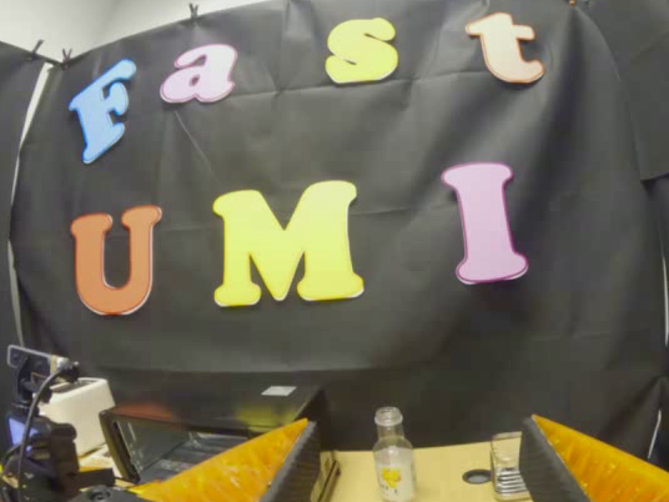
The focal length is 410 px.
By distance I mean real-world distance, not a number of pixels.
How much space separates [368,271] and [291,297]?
0.608 ft

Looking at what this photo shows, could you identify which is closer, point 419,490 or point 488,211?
point 419,490

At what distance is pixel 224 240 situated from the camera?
94.1cm

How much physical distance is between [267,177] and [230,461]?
2.915 feet

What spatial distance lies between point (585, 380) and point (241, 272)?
0.84 meters

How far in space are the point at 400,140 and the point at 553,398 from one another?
0.77 m

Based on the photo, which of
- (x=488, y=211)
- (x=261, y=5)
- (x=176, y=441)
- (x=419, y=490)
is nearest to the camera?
(x=419, y=490)

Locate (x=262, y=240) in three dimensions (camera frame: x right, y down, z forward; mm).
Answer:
(-167, -28, 929)

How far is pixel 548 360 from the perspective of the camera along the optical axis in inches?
30.35

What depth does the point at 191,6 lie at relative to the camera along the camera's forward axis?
1039mm

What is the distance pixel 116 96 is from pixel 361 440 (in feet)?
4.21

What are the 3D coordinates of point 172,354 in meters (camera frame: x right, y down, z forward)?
(-0.414, 0.279, 0.926)

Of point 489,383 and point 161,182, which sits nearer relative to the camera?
point 489,383

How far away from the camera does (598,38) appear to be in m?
0.84

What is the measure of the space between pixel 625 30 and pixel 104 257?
1.59 metres

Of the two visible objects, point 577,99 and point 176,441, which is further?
point 577,99

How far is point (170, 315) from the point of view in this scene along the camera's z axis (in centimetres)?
93.9

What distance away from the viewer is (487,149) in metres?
0.87

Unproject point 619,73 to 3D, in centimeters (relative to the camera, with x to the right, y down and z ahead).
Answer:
(74.1, -57.8, 79.9)

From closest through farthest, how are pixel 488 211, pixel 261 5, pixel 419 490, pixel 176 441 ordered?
pixel 419 490 → pixel 176 441 → pixel 488 211 → pixel 261 5

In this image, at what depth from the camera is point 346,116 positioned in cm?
94.1

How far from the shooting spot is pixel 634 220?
0.75 metres

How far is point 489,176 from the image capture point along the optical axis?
846 millimetres
